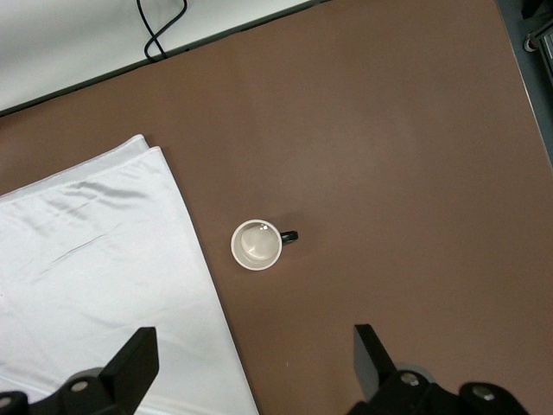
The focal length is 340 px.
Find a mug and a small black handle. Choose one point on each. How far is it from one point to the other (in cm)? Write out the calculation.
Mug: at (256, 242), depth ≈ 70.9 cm
Small black handle: at (289, 237), depth ≈ 69.3 cm
Offset in the image plane ≈ 7.0 cm
Depth offset = 70.9 - 69.3 = 1.6 cm
Distance = sqrt(offset in the image plane^2 + depth offset^2) = sqrt(7.0^2 + 1.6^2) = 7.2 cm
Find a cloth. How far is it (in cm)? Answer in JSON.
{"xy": [102, 261], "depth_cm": 72.6}
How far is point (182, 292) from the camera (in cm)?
71.9
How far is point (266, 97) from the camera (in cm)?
71.1
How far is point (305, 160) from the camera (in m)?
0.708
